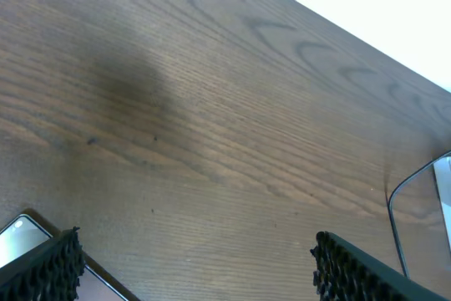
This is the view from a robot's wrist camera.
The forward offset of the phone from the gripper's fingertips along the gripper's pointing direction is 8 cm.
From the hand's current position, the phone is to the left.
